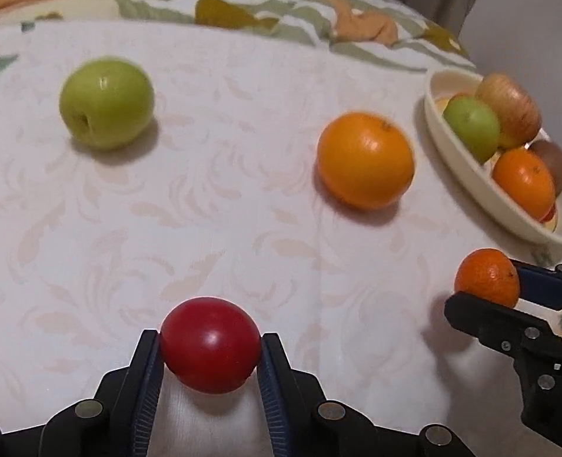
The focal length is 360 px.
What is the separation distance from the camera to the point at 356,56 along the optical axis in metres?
0.730

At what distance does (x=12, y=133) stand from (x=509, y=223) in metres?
0.347

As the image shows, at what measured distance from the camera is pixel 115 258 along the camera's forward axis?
0.159m

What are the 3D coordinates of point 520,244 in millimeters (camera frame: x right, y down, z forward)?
(197, 9, 248)

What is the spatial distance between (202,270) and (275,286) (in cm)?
3.6

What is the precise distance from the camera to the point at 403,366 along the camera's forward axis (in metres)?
0.168

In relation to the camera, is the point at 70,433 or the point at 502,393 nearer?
the point at 70,433

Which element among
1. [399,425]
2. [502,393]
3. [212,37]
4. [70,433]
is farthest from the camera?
[212,37]

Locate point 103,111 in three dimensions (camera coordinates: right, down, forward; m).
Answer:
(-0.088, -0.062, 0.163)

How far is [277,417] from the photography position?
82mm

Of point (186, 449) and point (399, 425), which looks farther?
point (399, 425)

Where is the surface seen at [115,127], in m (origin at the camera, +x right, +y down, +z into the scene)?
(-0.085, -0.055, 0.171)

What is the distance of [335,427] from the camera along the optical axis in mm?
69

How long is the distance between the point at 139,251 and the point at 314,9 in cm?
72.9

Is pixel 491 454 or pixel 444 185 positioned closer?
pixel 491 454

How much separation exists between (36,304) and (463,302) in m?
0.195

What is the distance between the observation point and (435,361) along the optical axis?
6.86 inches

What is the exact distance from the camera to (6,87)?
20.4cm

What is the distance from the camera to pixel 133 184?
185mm

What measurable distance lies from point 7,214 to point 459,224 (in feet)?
0.933

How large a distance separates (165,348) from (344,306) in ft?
0.335

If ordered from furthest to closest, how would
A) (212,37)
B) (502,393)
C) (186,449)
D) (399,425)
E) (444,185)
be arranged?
(212,37)
(444,185)
(502,393)
(399,425)
(186,449)

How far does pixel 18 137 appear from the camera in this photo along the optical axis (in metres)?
0.183
